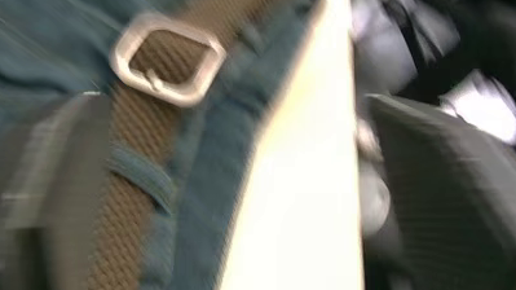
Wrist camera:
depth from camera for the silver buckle Approximately 22.6 centimeters.
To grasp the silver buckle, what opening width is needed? Approximately 4.7 centimeters.
